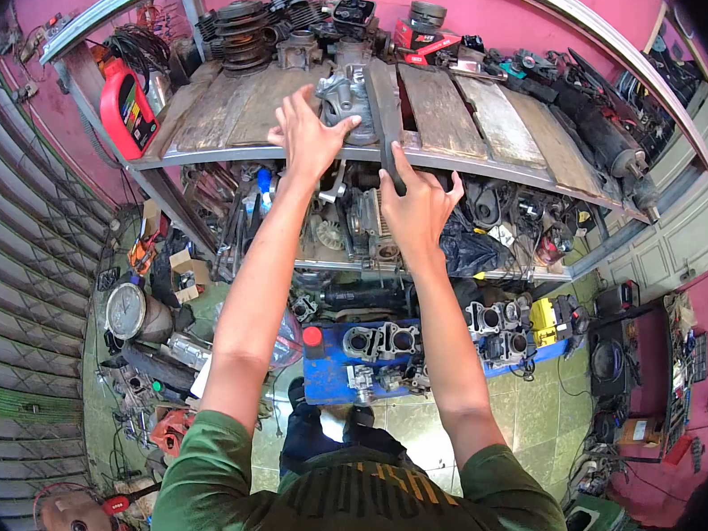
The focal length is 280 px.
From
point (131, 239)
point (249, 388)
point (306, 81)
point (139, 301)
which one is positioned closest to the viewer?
point (249, 388)

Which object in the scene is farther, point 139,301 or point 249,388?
point 139,301

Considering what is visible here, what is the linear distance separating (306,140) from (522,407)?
169.8 centimetres

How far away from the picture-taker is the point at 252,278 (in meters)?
0.32

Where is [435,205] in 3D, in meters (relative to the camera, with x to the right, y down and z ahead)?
(0.103, -0.076, 0.334)

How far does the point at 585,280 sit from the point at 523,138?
173.7 centimetres

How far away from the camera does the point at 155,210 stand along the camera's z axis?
1386 mm

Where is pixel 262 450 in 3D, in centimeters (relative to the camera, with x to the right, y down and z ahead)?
(-44.6, 93.3, 110.5)

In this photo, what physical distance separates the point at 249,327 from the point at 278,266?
8.4 centimetres

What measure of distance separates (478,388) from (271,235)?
34.0cm

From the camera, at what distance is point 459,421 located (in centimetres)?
31.5

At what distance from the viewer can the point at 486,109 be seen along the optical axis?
561mm

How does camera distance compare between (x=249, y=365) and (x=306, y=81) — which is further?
(x=306, y=81)

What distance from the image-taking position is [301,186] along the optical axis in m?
0.35

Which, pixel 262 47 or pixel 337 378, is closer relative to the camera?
pixel 262 47

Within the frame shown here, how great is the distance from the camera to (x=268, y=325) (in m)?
0.33

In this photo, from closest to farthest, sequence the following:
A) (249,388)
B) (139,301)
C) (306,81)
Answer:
1. (249,388)
2. (306,81)
3. (139,301)

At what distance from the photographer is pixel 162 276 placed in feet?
4.66

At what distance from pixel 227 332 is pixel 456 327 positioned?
287 mm

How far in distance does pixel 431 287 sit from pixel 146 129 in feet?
2.09

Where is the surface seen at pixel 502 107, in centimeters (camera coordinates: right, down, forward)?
(40.7, -42.4, 57.5)

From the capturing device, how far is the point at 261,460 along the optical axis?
108.7 centimetres

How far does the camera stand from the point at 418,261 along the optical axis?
35.2cm
